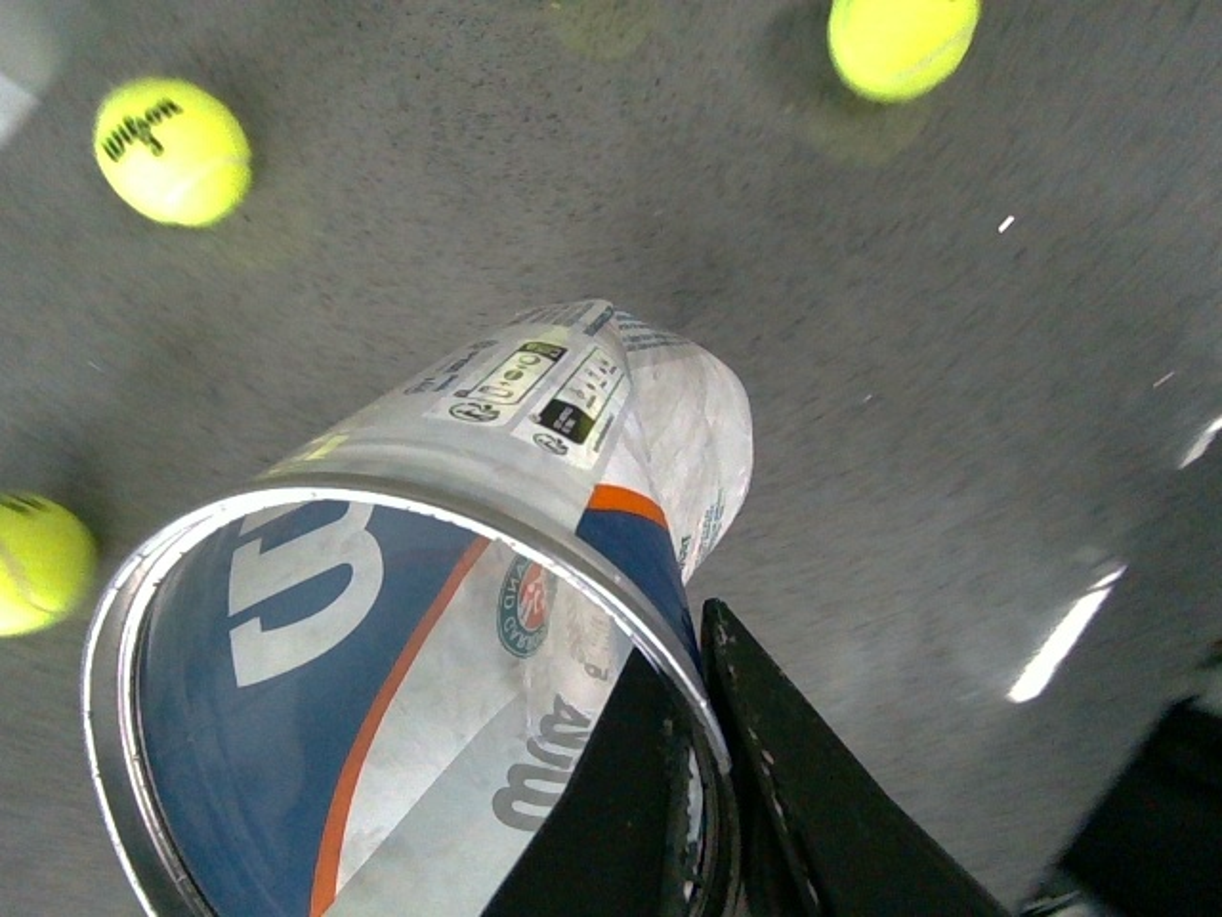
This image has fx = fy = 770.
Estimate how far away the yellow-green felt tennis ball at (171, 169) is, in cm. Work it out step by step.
Actual size ≈ 6.5 cm
Edge pixels: (171, 81), (171, 222)
Size in the image = 222 - 81 = 141 px
Depth = focal length * actual size / size in the image = 770 * 6.5 / 141 = 35.5 cm
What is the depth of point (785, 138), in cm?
38.9
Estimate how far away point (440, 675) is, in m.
0.12
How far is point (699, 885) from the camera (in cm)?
8.1
